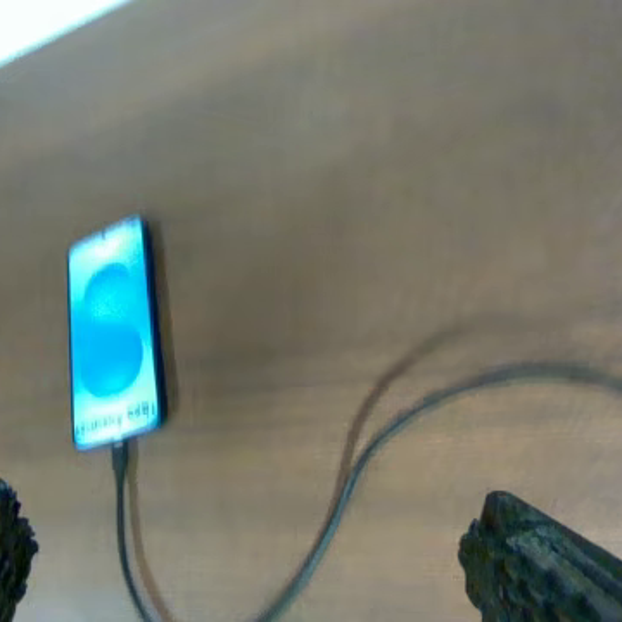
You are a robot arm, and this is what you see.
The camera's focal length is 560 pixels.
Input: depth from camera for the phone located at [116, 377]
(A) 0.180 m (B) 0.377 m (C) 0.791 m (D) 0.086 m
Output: B
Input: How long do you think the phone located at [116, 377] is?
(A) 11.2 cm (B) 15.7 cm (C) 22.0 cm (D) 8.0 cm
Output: B
